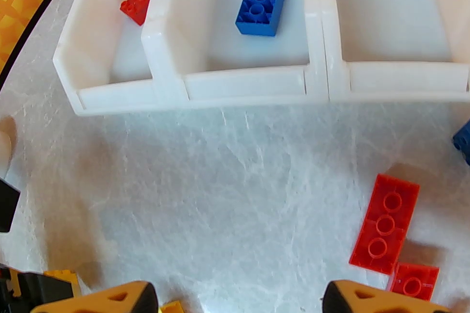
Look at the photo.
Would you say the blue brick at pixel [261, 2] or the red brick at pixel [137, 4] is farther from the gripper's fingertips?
red brick
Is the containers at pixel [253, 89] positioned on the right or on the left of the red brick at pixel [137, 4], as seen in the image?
right
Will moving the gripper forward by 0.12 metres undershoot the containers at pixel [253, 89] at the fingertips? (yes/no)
Yes
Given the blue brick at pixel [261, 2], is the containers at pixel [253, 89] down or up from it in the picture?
down
